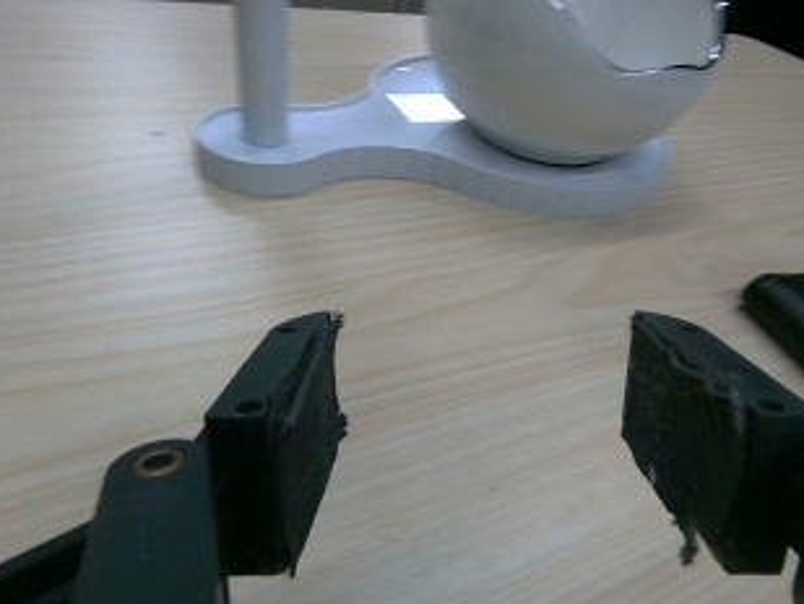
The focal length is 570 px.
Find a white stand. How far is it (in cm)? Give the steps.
Position in the image: (277, 149)
Opposite edges: (243, 90), (616, 215)
Size in pixels = sqrt((616 - 243)^2 + (215 - 90)^2) = 393 px
Physical size ≈ 17.6 cm
Distance from the camera = focal length * physical size / size in pixels = 570 * 17.6 / 393 = 25.5 cm
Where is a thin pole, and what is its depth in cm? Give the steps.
Position in the image: (256, 45)
Opposite edges: (240, 74), (287, 74)
Size in pixels = 287 - 240 = 47 px
Physical size ≈ 1.8 cm
Distance from the camera = focal length * physical size / size in pixels = 570 * 1.8 / 47 = 21.8 cm
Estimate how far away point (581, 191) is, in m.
0.26
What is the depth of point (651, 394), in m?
0.09
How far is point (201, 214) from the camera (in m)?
0.21
